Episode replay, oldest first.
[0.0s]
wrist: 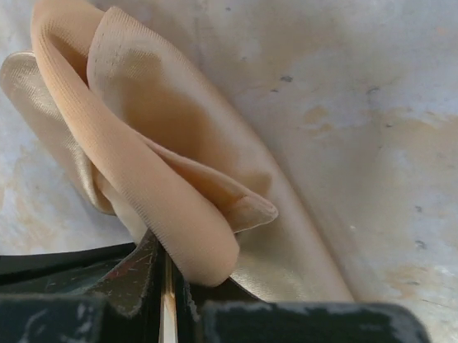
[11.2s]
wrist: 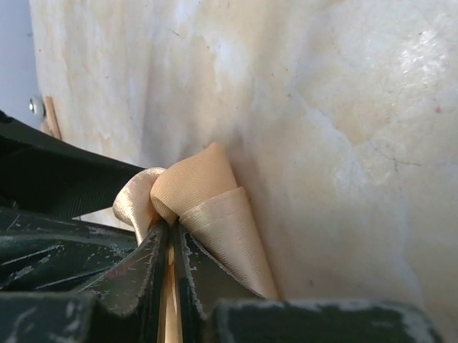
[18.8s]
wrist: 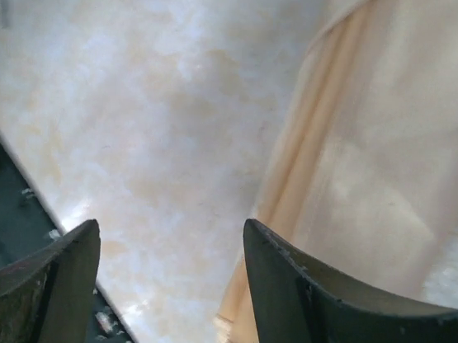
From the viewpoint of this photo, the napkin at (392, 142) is 19.2 centimeters away.
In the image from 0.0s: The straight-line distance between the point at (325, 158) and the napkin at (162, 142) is 5.3 centimeters.
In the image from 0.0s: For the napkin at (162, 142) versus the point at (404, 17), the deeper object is the napkin at (162, 142).
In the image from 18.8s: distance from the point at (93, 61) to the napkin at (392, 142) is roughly 20.1 centimeters
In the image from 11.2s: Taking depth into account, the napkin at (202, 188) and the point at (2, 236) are 7.4 centimeters apart.
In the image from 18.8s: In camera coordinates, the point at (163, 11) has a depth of 23.0 centimeters.
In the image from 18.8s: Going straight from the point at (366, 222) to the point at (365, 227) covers 0.2 centimeters.
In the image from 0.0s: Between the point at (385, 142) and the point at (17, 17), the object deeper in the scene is the point at (17, 17).
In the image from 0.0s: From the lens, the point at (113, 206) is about 16.1 centimeters away.
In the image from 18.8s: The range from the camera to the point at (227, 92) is 21.9 centimeters.
